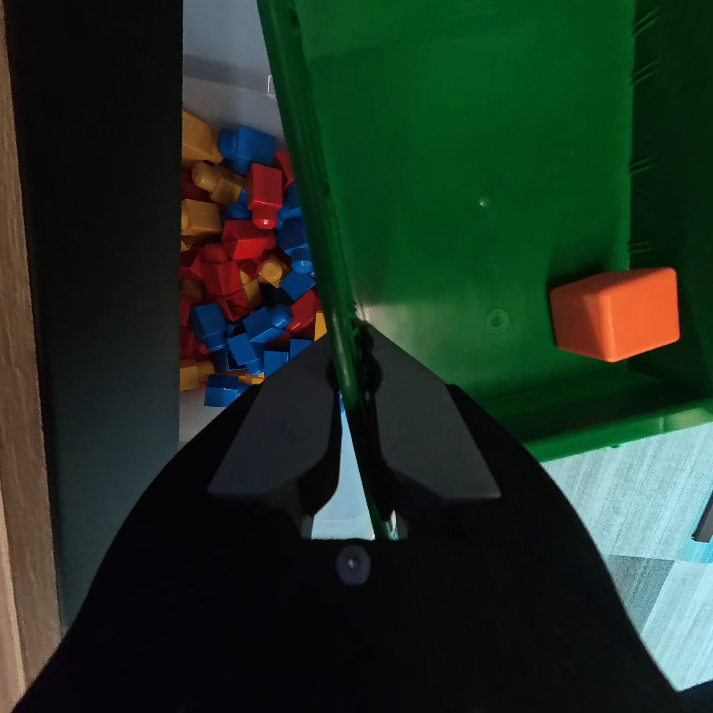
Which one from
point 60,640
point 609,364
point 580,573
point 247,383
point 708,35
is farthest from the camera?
point 247,383

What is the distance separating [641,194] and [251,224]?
1.147ft

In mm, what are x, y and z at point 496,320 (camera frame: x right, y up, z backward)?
(88, 22, -187)

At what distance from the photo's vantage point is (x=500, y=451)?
74 millimetres

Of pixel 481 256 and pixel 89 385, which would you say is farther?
pixel 481 256

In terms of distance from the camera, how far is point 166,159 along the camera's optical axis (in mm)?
95

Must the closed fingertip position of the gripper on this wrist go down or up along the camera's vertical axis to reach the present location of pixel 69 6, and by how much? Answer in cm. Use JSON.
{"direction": "up", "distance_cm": 5.6}

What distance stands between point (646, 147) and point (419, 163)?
12.8 centimetres

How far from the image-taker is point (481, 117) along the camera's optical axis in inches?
6.38

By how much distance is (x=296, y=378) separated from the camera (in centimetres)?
9.8

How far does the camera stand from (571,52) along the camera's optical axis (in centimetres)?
16.0

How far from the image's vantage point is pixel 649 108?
0.163m

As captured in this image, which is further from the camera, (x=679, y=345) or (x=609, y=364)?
(x=609, y=364)

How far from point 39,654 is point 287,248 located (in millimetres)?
347

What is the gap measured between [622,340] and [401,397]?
14.7 cm

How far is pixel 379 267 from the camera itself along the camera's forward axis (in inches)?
6.78

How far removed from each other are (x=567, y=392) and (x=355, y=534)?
0.232 metres

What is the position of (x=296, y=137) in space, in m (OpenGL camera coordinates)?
(-0.017, 0.062, -0.084)

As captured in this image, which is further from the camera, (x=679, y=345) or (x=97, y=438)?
(x=679, y=345)

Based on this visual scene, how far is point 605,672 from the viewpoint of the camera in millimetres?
40

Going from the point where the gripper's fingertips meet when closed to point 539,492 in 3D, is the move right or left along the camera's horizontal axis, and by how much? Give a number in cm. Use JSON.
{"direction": "right", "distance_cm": 4.0}

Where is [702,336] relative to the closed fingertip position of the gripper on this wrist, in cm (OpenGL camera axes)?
(18.9, -0.4, -1.1)

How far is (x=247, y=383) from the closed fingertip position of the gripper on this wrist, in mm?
320

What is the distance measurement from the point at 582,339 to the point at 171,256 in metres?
0.210

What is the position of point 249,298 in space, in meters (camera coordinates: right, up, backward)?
(-0.148, 0.080, -0.414)

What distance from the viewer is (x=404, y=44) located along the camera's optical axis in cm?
15.0

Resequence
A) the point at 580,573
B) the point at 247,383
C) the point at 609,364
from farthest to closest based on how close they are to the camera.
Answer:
the point at 247,383
the point at 609,364
the point at 580,573
